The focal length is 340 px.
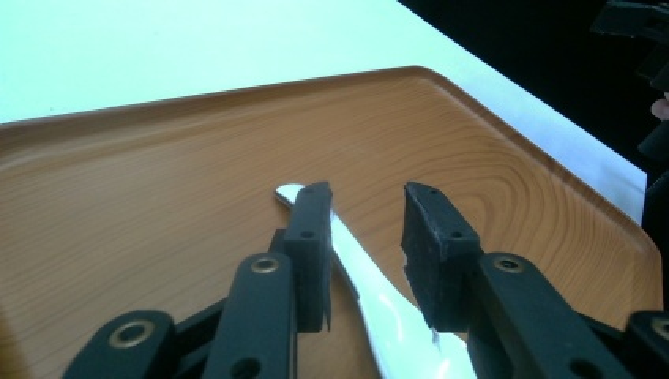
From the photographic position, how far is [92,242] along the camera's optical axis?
0.405ft

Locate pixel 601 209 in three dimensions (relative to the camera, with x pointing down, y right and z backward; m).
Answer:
(0.017, 0.238, -0.303)

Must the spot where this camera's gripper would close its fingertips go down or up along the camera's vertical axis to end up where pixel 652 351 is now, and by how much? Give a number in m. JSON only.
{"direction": "down", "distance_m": 0.017}

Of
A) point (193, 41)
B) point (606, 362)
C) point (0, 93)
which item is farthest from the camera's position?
point (193, 41)

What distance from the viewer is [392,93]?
307 mm

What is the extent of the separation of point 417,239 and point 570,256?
20.9 cm

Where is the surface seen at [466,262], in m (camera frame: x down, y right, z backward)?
(0.016, 0.029, -0.074)

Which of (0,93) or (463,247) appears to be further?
(0,93)

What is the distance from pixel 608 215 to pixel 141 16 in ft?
1.350

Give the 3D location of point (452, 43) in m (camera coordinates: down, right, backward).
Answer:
(-0.223, 0.179, -0.520)

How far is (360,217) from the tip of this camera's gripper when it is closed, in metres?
0.072

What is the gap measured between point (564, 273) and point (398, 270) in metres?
0.130

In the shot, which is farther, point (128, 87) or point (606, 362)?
point (128, 87)

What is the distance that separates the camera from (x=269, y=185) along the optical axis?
0.175m

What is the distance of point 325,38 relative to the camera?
34.5 centimetres

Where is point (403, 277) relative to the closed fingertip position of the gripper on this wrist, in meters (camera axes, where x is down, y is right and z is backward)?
(0.035, 0.024, -0.054)

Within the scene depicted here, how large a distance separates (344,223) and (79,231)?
11.2 cm

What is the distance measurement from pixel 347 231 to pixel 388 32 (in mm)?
360

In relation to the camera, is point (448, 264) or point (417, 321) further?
point (417, 321)

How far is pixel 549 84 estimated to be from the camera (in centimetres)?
88.3

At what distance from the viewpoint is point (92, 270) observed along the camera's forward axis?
0.117 metres

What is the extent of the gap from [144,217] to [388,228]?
118mm

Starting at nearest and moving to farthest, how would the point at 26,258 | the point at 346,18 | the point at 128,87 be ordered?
the point at 26,258 < the point at 128,87 < the point at 346,18

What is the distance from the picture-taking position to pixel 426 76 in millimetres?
359

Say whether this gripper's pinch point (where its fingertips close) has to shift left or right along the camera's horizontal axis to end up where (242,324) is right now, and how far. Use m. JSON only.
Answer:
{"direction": "left", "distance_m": 0.024}

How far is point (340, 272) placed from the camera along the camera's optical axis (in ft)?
0.499

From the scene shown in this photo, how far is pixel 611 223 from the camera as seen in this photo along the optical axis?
0.297 metres
